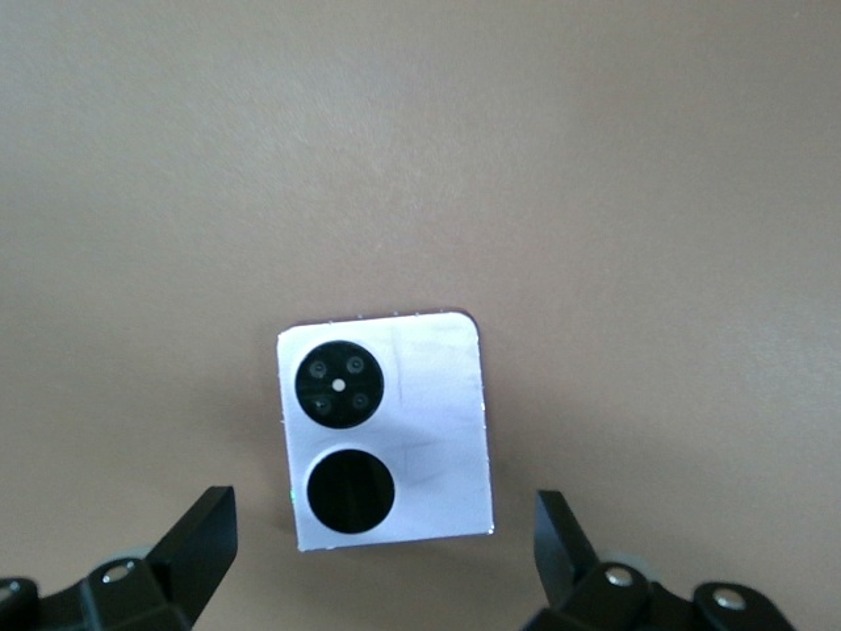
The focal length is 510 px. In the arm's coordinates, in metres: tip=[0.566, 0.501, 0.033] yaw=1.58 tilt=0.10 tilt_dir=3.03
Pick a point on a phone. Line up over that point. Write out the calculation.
Phone: at (384, 395)
Where the gripper would land: (393, 475)
Offset right in the image ≈ -0.003 m
Offset up in the image ≈ 0.031 m
Image right, in the arm's axes = (cos(yaw), sin(yaw)) = (cos(1.58), sin(1.58)) = (-0.009, 1.000)
Image up, in the arm's axes = (-sin(yaw), cos(yaw)) = (-1.000, -0.009)
Move = offset right × image right + offset up × image up = -0.003 × (-0.009, 1.000) + 0.031 × (-1.000, -0.009) = (-0.031, -0.003) m
Goal = tip + move = (0.566, 0.501) + (-0.031, -0.003) = (0.535, 0.498) m
Distance to move = √((-0.031)² + (-0.003)²) = 0.031 m
Lined up before the move (within 0.02 m)? 0.031 ≥ 0.02, so no
